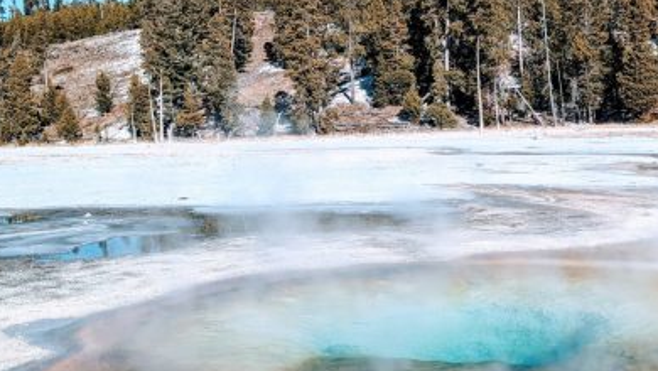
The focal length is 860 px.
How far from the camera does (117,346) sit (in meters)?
7.38

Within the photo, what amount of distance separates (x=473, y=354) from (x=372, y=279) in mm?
2844

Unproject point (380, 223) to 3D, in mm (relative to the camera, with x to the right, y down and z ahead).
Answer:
(838, 612, 13797)

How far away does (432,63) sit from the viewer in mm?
56476

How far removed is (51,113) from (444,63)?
30942mm

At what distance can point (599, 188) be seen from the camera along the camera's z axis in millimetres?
17516

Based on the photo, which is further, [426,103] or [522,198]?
[426,103]

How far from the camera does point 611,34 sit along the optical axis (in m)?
53.9

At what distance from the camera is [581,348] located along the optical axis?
22.9 ft

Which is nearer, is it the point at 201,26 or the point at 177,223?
the point at 177,223

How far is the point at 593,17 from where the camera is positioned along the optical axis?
2110 inches

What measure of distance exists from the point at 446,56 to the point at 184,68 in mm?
17516

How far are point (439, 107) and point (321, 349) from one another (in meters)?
44.5

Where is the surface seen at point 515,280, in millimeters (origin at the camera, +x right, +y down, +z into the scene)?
(2075, 1059, 9388)

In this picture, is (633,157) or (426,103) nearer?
(633,157)

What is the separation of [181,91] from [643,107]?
29473 millimetres

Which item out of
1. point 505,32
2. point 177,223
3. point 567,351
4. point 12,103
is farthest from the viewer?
point 12,103

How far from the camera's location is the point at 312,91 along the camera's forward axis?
54.5 m

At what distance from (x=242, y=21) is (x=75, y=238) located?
6745cm

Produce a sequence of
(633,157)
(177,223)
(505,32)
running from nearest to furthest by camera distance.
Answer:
1. (177,223)
2. (633,157)
3. (505,32)

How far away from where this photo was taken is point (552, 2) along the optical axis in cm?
5840

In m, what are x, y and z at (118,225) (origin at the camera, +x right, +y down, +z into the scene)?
(-3.58, 0.68, 14.98)

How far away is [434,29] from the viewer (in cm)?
5659
